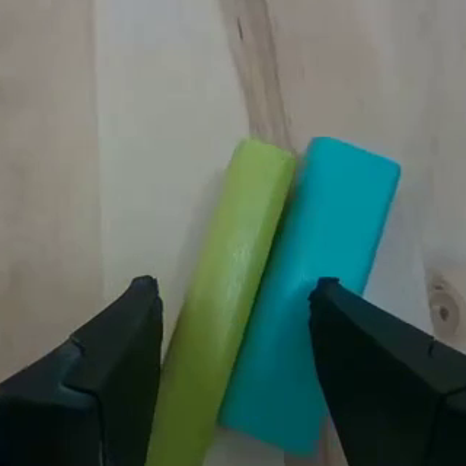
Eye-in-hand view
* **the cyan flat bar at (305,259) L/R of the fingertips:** right
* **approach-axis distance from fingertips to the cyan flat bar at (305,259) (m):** 0.008
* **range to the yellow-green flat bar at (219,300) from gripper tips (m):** 0.004
